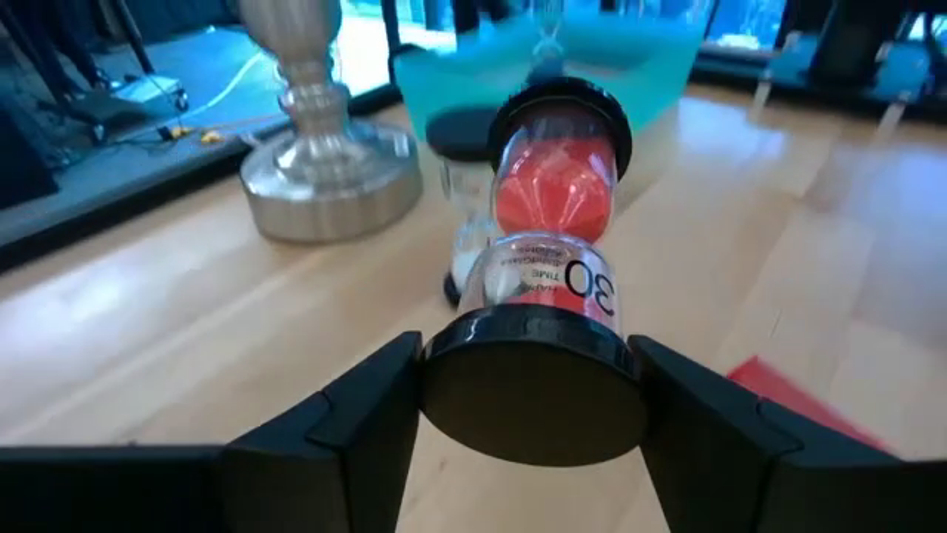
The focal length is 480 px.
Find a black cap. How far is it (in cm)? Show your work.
Position in the image: (530, 393)
Opposite edges: (422, 384), (638, 384)
Span in the image = 638 - 422 = 216 px
Real span ~ 3.9 cm
Distance = focal length * real span / span in the image = 480 * 3.9 / 216 = 8.7 cm
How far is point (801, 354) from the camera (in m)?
0.231
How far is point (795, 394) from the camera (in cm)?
18.2
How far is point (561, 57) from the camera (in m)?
0.527
